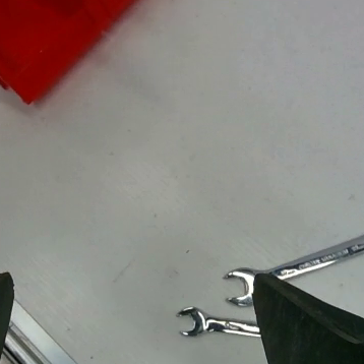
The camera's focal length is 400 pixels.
From the tips of the fingers, how far forward along the approach axis is the smaller wrench at (217, 325)? Measure in metres.
=> 0.076 metres.
How far should I advance the hand so its fingertips are level with the larger wrench at (324, 254)? Measure in metres.
=> 0.120 metres.
What's the horizontal offset of the smaller wrench at (217, 325) from the tool tip in this view? Measure in metres.
=> 0.071 metres to the right.
Which direction and how far sideways to align the fingertips with the larger wrench at (324, 254)? Measure in metres.
=> 0.161 metres to the right.
